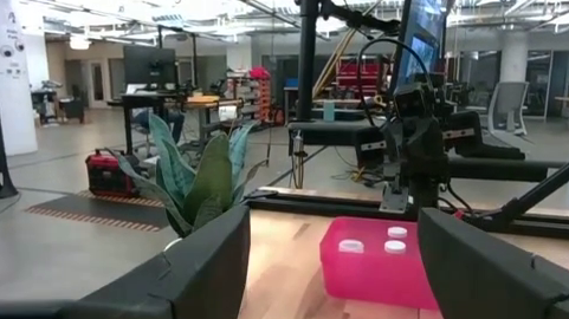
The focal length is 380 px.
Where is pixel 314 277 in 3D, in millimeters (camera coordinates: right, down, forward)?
(35, 140, 455)

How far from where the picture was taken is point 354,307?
0.394 metres

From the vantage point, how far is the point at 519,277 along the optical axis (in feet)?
0.211

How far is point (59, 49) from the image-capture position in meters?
4.885

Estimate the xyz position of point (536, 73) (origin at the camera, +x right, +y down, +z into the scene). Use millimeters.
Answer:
(2791, -950, 4085)

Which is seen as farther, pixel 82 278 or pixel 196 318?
pixel 82 278

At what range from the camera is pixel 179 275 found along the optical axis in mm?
67

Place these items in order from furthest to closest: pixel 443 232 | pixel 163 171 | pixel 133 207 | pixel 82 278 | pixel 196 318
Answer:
pixel 133 207 → pixel 82 278 → pixel 163 171 → pixel 443 232 → pixel 196 318

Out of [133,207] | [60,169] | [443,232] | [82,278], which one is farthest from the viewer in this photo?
[60,169]

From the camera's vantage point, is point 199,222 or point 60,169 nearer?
point 199,222

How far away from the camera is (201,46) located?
469.1cm

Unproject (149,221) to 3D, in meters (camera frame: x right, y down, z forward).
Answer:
(-0.907, 0.419, 2.629)

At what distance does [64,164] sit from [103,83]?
133.0 centimetres

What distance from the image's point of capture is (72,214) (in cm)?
282.3

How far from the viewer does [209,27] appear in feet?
15.332

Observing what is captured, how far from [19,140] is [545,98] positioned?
18.869 ft

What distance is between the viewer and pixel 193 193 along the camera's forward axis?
1.397ft

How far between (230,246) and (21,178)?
14.498ft

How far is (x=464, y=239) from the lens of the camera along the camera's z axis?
0.267 feet

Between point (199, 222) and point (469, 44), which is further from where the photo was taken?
point (469, 44)

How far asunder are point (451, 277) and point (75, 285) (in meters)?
2.182

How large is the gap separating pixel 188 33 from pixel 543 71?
4093 millimetres

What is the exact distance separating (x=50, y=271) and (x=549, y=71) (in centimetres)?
486.8
